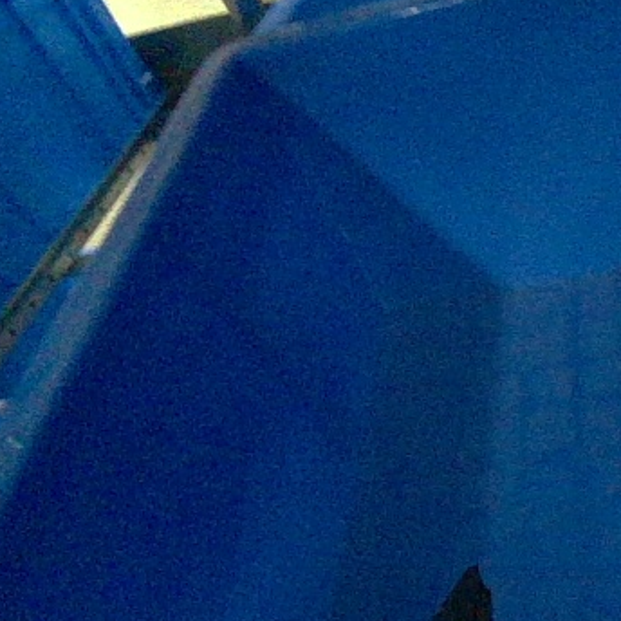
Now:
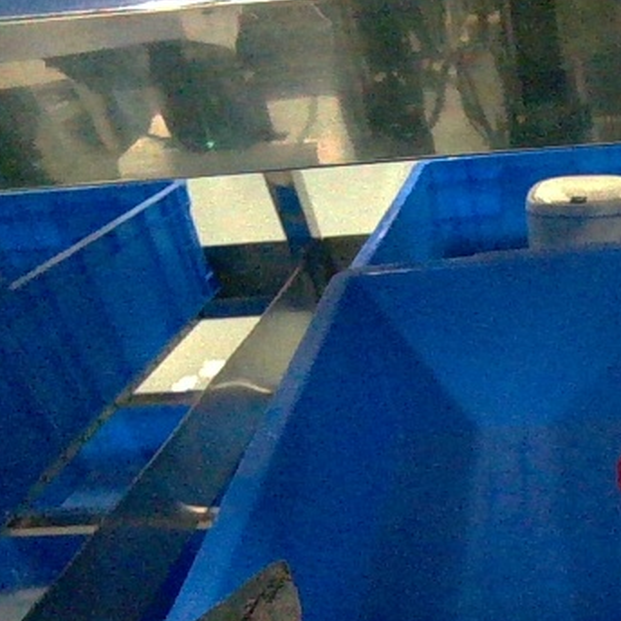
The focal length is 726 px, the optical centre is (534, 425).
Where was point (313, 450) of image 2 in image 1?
[137, 429]
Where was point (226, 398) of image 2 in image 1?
hidden
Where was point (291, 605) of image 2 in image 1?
on the gripper
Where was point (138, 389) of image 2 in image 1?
[68, 254]
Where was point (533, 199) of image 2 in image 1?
out of view
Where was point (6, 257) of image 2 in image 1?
out of view
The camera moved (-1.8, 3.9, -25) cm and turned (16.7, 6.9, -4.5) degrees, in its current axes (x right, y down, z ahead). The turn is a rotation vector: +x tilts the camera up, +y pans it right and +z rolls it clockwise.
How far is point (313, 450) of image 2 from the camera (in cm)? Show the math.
Same point in image 1: (137, 429)
Lens distortion: small
Corrected for the turn = (137, 429) rotated by (-16.7, -6.9, 4.5) degrees = (-13, 617)
Shift in x = -13 - 313 = -326 px
Pixels from centre = -13 - 534 = -547 px
Depth = (focal length · move right - pixels from centre · move ahead) / shift = (726 · (-1.8) - (-547) · (-25)) / (-326) = (-1306.8 - 13675) / (-326) = -14981.8 / (-326) = 46.0 cm
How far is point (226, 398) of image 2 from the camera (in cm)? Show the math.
Same point in image 1: hidden, so can't triangulate
Depth ≈ 74.9 cm
